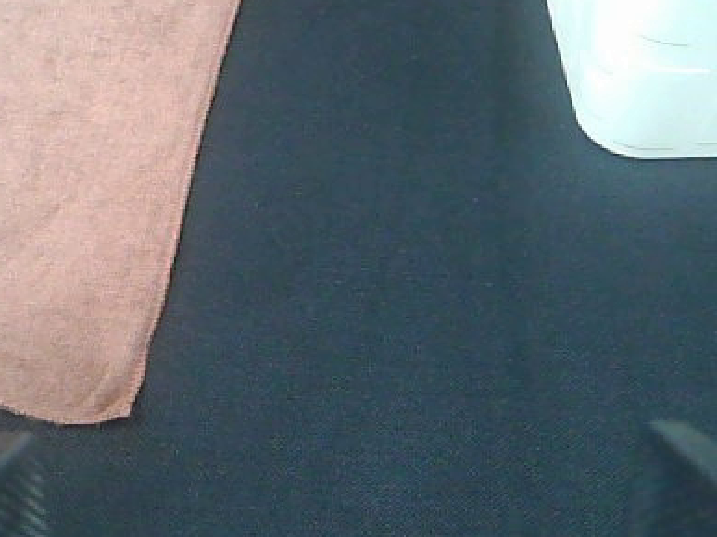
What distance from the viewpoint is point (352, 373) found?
408 mm

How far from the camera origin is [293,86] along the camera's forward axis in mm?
523

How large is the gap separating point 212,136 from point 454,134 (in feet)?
0.43

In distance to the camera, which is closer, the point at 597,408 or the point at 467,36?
the point at 597,408

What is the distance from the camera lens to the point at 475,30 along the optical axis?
1.823 feet

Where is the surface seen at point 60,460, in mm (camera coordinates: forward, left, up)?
(381, 123, -79)

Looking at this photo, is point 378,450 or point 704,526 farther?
point 378,450

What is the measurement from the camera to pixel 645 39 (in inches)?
16.70

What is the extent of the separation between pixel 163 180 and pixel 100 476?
0.17 meters

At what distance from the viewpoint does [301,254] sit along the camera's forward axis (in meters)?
0.45

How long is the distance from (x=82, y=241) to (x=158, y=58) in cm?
14.0

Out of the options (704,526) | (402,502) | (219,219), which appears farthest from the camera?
(219,219)

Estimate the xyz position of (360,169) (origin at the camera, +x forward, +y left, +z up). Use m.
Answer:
(0.484, -0.001, 0.052)

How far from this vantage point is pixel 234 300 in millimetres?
431

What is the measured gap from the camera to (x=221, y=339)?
418mm

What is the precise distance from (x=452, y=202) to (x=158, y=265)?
0.493ft

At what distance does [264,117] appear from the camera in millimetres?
507

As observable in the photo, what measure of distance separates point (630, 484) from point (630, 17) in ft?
0.67

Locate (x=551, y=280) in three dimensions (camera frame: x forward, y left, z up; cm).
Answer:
(44.0, -9.1, -0.6)

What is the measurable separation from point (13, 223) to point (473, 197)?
9.09 inches

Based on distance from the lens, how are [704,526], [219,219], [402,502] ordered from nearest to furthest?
[704,526], [402,502], [219,219]

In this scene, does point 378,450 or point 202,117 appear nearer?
point 378,450

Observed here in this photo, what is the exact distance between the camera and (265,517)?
36.7 cm
